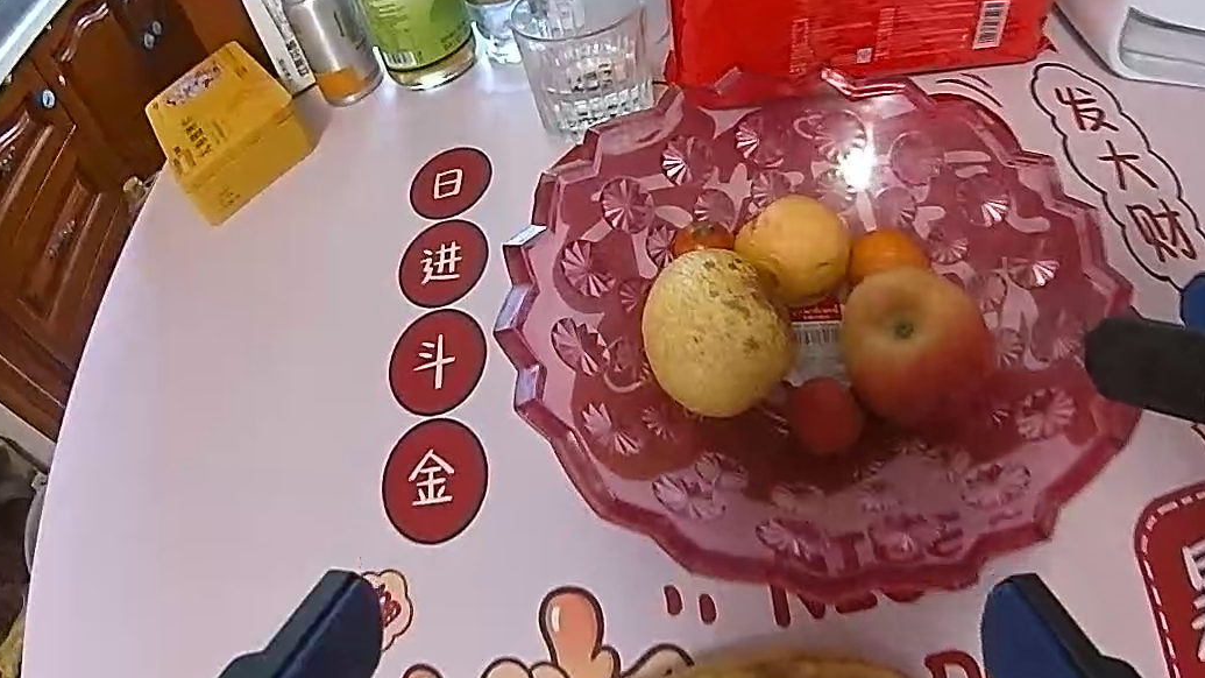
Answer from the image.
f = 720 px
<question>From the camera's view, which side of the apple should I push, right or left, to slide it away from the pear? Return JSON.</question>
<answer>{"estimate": "left"}</answer>
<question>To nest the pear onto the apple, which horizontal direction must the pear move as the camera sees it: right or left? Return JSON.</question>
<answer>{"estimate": "right"}</answer>
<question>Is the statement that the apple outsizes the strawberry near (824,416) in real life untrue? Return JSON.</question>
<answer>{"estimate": "no"}</answer>
